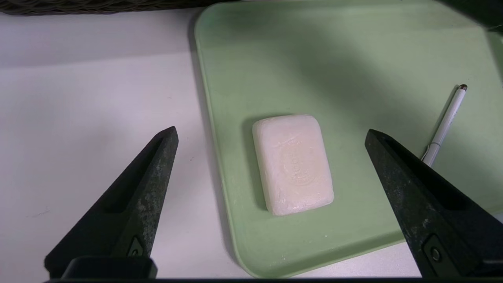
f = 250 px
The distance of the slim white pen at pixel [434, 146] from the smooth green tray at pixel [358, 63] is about 12.3 cm.
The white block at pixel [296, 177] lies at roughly 21.9 cm from the camera.
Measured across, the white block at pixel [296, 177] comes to 6.1 cm.
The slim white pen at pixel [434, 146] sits 27.5 cm from the camera.
